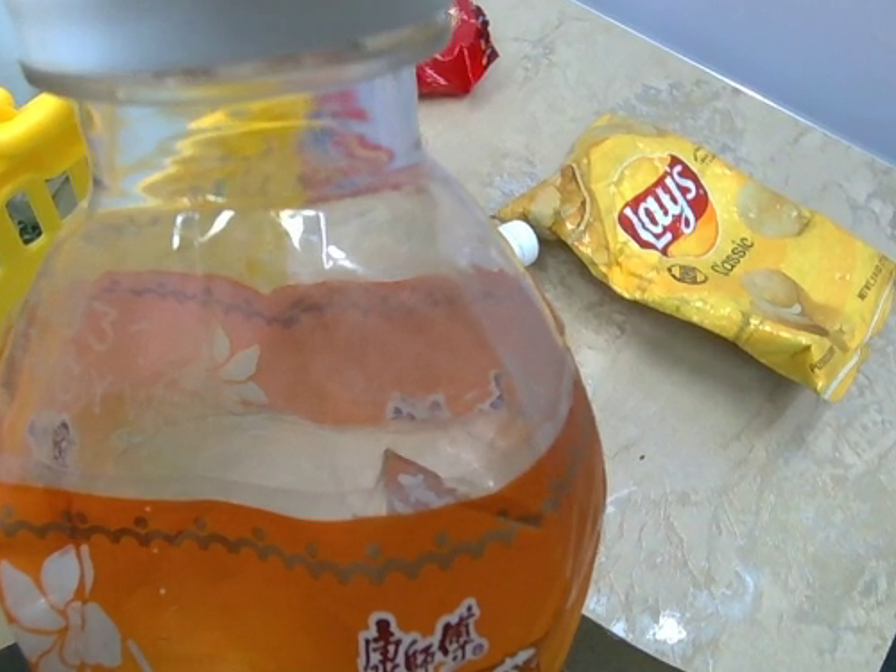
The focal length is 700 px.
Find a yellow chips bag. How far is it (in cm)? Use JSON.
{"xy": [714, 244], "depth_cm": 45.8}
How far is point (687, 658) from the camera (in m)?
0.369
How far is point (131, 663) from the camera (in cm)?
5.8
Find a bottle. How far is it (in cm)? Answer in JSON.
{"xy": [282, 586], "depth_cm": 5.3}
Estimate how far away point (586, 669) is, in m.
0.077
